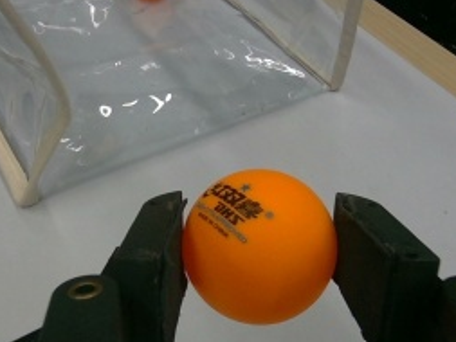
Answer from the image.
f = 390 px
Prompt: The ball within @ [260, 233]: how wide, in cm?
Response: approx. 3.2 cm

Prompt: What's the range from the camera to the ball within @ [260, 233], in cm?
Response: approx. 7.1 cm

